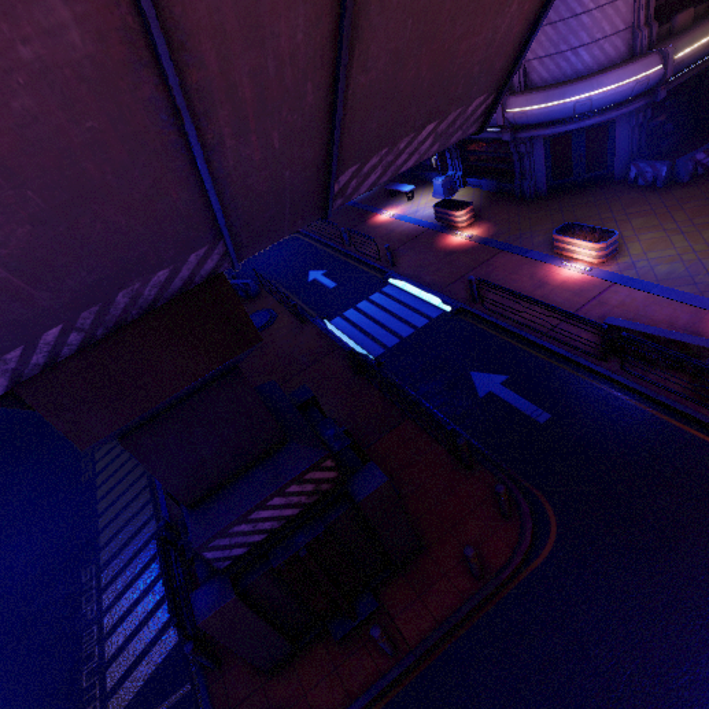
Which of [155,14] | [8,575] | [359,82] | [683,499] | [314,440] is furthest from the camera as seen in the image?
[8,575]

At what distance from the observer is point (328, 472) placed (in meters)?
8.07

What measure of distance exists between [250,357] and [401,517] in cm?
1145

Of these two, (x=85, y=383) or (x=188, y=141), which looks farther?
(x=85, y=383)

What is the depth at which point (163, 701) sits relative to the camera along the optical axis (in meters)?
9.34

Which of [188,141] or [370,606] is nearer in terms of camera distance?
[188,141]

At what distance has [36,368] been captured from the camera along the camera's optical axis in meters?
5.04

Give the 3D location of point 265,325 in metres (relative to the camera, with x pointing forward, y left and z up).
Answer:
(20.00, 4.01, 1.28)

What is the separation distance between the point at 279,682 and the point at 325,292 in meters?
15.6

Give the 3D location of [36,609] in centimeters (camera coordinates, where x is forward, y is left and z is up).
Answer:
(1239, 887, -714)

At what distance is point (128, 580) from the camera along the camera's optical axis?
12074mm

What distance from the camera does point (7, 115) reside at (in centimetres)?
262

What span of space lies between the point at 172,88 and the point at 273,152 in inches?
54.3

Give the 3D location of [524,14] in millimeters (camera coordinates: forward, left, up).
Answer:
(4836, -1879, 3743)

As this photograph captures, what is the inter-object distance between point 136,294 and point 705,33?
906 inches

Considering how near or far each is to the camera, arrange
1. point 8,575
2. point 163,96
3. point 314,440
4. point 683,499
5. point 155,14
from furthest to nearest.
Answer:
1. point 8,575
2. point 683,499
3. point 314,440
4. point 163,96
5. point 155,14

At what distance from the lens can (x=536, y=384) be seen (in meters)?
12.4

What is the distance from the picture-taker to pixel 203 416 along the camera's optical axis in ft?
22.4

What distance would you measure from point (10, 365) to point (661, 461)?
38.6ft

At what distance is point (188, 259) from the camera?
5.01 m

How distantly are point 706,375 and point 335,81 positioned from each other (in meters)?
10.7

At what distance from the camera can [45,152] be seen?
295 cm

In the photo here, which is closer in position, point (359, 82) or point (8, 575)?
point (359, 82)
